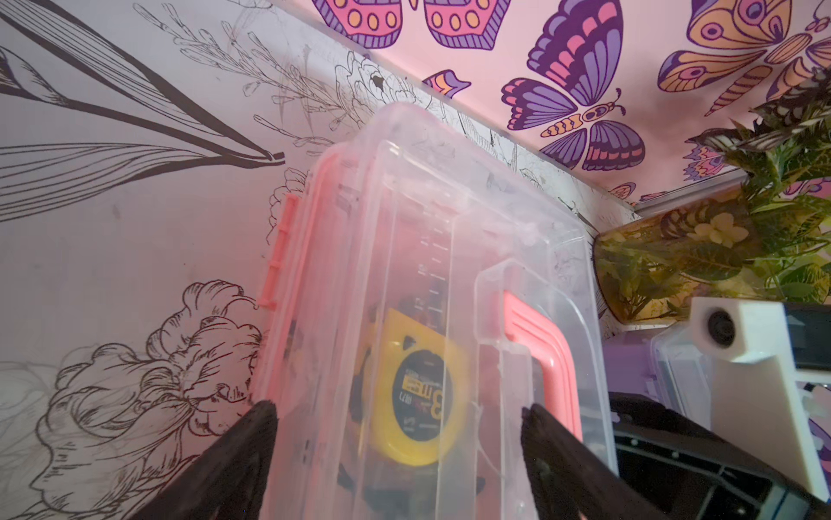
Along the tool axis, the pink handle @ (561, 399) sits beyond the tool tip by 0.025 m.
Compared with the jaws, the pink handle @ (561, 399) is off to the right.
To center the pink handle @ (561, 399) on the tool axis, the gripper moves 0.070 m to the right and 0.023 m down.
